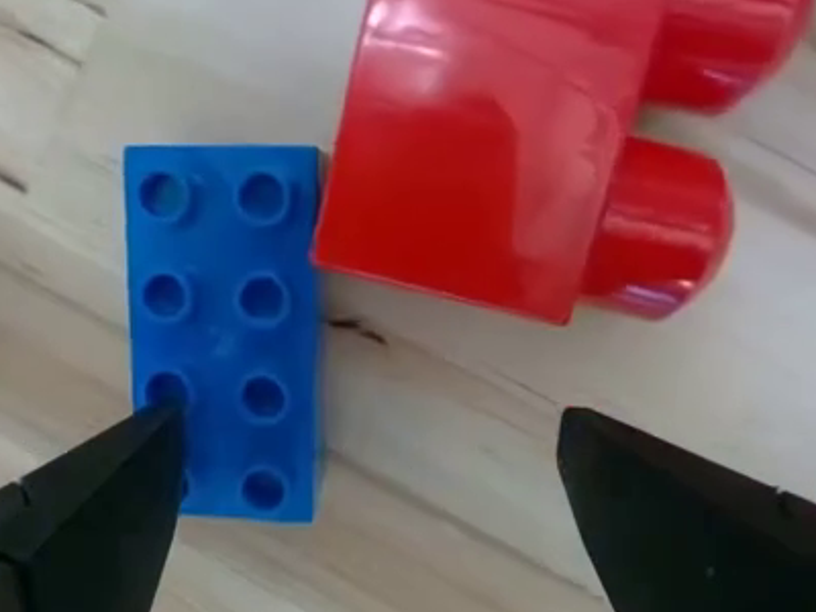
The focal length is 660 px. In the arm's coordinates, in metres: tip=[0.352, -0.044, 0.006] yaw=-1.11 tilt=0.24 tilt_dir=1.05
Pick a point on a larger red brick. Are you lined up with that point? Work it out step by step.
Larger red brick: at (537, 121)
Spot straight below the gripper: (379, 399)
Offset right in the picture ≈ 0.020 m
Offset up in the picture ≈ 0.047 m
Picture right, in the arm's axes = (cos(yaw), sin(yaw)) = (cos(-1.11), sin(-1.11)) = (0.445, -0.896)
Picture up, in the arm's axes = (-sin(yaw), cos(yaw)) = (0.896, 0.445)
Move = offset right × picture right + offset up × picture up = 0.020 × (0.445, -0.896) + 0.047 × (0.896, 0.445) = (0.051, 0.003) m
Goal = tip + move = (0.352, -0.044) + (0.051, 0.003) = (0.403, -0.041) m
Length of the move = √(0.051² + 0.003²) = 0.051 m
Lined up (within 0.02 m)? 0.051 ≥ 0.02, so no
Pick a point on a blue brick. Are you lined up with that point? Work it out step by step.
Blue brick: at (225, 345)
Spot straight below the gripper: (379, 399)
Offset right in the picture ≈ -0.024 m
Offset up in the picture ≈ 0.014 m
Picture right, in the arm's axes = (cos(yaw), sin(yaw)) = (cos(-1.11), sin(-1.11)) = (0.445, -0.896)
Picture up, in the arm's axes = (-sin(yaw), cos(yaw)) = (0.896, 0.445)
Move = offset right × picture right + offset up × picture up = -0.024 × (0.445, -0.896) + 0.014 × (0.896, 0.445) = (0.002, 0.028) m
Goal = tip + move = (0.352, -0.044) + (0.002, 0.028) = (0.354, -0.016) m
Length of the move = √(0.002² + 0.028²) = 0.028 m
Lined up (within 0.02 m)? 0.028 ≥ 0.02, so no
